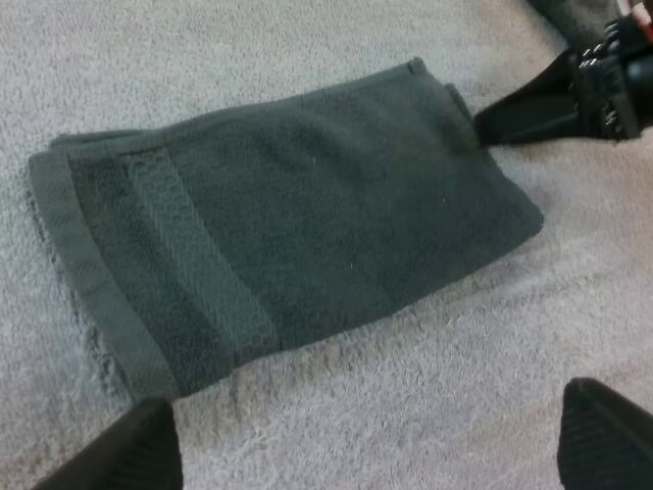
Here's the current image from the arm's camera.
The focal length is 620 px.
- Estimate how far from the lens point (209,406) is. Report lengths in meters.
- Close to 0.310 m.
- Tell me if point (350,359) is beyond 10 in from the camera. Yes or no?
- Yes.
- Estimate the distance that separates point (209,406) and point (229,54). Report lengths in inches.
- Best guess: 8.3 in.
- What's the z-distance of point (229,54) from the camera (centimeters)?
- Point (229,54) sits about 38.1 cm away.
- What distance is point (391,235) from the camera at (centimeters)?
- Looks like 39.4 cm.
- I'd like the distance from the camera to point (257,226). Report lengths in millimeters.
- 354 mm or so.
